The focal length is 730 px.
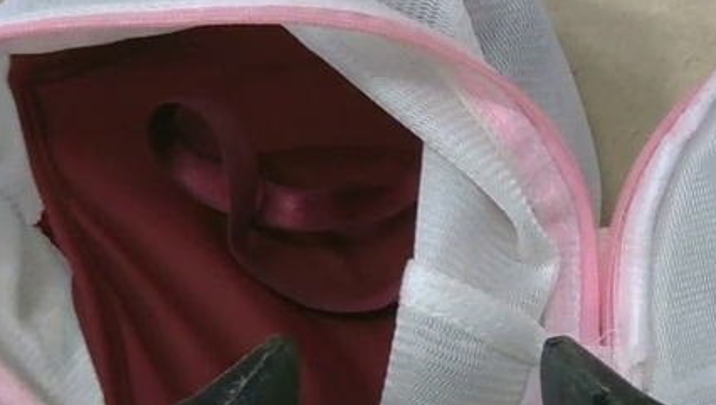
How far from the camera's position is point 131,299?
19.2cm

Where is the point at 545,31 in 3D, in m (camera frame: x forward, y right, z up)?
(0.186, 0.048, 0.043)

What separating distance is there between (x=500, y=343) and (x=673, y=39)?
111 mm

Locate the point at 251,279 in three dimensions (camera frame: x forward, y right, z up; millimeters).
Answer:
(189, -27, -20)

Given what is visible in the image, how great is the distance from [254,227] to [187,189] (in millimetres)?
21

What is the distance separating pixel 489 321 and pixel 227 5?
0.267 feet

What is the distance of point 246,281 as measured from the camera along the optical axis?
189mm

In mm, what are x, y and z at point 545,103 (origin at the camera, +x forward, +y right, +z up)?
(179, 46, 24)

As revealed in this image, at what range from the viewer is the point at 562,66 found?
7.50 inches

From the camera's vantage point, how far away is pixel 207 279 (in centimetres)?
18.7

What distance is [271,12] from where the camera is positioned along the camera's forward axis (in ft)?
0.491

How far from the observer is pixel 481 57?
0.161 m

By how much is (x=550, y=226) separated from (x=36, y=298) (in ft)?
0.451

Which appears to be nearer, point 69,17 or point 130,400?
point 69,17

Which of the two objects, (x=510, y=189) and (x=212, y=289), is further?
(x=212, y=289)

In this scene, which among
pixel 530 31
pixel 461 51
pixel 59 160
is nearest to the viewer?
pixel 461 51

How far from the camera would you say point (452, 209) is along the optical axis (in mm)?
157

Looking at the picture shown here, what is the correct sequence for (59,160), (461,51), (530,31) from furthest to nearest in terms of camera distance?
(59,160) > (530,31) > (461,51)

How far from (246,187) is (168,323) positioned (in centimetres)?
3.9

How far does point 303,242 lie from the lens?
0.196m

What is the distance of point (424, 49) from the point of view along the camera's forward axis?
153mm

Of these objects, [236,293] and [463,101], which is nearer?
[463,101]

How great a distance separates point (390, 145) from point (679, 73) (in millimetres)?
84
